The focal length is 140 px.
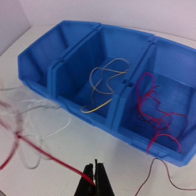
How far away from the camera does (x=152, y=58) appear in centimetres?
30.8

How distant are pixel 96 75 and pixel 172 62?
21.1 centimetres

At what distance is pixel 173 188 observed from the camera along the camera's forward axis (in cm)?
21.3

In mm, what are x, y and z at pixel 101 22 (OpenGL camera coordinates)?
(18, 338, -571)

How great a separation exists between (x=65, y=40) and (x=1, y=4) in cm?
46.8

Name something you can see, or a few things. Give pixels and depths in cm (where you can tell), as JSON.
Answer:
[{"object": "blue bin", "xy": [69, 81], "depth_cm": 32.7}, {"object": "single red wire", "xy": [44, 153]}]

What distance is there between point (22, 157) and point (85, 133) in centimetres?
16.7

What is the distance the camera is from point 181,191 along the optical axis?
8.06 inches

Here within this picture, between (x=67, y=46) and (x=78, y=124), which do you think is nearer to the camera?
(x=78, y=124)

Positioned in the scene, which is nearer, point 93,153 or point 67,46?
point 93,153

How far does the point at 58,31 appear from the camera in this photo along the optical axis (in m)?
0.419

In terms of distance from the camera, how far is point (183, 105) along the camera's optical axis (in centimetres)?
30.8

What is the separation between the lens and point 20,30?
0.676 metres

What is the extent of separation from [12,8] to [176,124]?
0.887 m

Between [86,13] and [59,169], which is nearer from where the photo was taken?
[59,169]

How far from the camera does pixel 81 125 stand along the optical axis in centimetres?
32.0

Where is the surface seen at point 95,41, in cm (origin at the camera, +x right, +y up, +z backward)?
(-0.7, 14.8, -35.4)

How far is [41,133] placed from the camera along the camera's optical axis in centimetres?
32.2
